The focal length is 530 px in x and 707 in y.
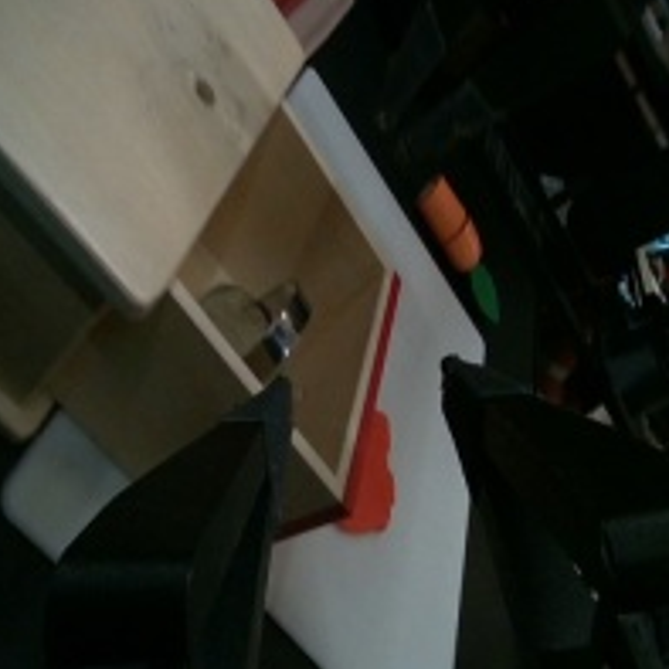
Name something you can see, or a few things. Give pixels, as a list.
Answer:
- cutter [276,320]

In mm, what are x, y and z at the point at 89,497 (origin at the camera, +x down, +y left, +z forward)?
(50, 101, 224)

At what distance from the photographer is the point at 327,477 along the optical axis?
0.661ft

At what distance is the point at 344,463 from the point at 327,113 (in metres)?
0.295

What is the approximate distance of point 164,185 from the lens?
0.533 ft

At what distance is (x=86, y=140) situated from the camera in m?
0.147

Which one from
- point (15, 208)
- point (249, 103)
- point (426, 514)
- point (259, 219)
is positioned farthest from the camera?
point (426, 514)

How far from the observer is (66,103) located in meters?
0.146

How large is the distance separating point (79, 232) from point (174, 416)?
7.8cm

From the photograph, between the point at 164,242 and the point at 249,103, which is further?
the point at 249,103

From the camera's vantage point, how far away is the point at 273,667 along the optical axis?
267mm

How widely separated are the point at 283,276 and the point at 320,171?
0.185 feet

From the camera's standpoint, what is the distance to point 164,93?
0.172m

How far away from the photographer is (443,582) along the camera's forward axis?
0.377 metres

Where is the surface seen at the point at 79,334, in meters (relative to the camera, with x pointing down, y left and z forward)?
(0.000, 0.082, 0.173)

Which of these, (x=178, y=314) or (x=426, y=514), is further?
(x=426, y=514)

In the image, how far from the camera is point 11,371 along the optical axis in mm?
197

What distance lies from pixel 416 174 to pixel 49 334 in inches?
16.26
